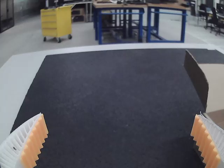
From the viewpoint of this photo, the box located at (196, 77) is 317 millimeters away.
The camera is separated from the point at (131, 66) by 773 millimeters.
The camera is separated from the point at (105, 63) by 799 millimeters.
